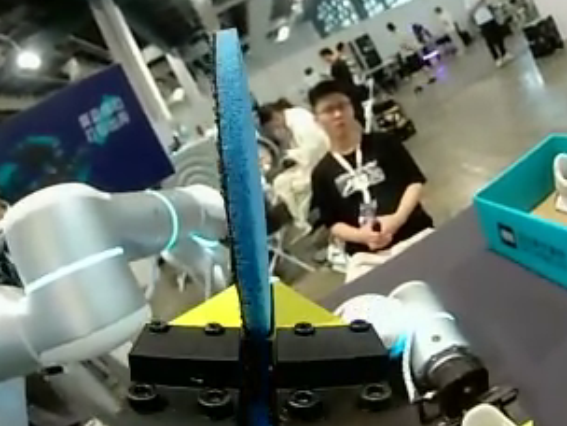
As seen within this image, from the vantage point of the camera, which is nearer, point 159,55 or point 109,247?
point 109,247

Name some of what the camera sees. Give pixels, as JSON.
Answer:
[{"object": "insole", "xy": [239, 223]}]

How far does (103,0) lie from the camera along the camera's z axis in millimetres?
5359

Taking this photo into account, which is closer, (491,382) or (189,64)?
(491,382)

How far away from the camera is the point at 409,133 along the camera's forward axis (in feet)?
16.076

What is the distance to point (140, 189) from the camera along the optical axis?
6.064 ft

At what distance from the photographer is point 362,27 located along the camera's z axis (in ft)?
21.502

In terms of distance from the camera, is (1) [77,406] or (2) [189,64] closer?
(1) [77,406]

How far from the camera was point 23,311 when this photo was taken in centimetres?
34.0

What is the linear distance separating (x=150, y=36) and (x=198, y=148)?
4506 millimetres

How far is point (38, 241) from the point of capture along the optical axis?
343mm

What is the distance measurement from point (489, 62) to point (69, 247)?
7.145 m

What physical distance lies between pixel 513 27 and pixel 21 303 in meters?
7.494

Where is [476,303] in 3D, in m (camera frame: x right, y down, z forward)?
(0.384, 0.195, 0.710)

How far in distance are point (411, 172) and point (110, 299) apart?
5.107 feet

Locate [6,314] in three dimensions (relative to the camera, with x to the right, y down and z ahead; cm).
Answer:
(-29.2, 12.6, 33.9)

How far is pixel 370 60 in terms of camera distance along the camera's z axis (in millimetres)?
6659

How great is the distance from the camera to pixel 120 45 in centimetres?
570.6
